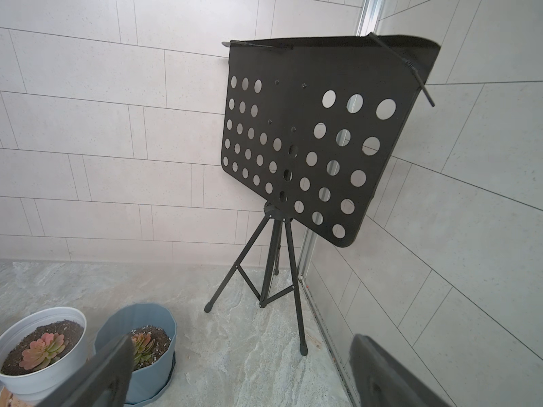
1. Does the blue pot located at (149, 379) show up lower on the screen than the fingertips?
yes
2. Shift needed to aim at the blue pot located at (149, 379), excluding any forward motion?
left: 16.0 centimeters, then down: 32.3 centimeters
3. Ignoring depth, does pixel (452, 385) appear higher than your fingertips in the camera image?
no
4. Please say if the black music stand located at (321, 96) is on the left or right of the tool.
right
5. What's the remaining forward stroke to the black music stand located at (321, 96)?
roughly 33.9 centimeters
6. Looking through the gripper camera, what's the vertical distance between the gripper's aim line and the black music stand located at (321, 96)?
up: 8.4 centimeters
